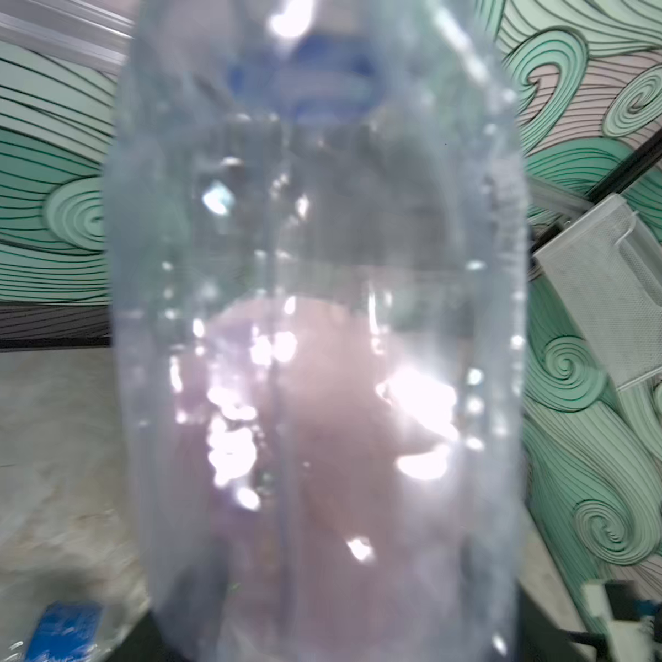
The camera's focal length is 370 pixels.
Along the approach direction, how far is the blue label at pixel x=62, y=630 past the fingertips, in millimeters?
127 millimeters ahead.

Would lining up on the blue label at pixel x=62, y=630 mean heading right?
nope

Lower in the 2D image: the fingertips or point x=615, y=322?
The fingertips are lower in the 2D image.

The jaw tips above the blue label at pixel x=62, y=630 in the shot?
Yep.

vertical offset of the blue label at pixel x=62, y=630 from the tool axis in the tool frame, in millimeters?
Move the gripper 275 millimeters down.

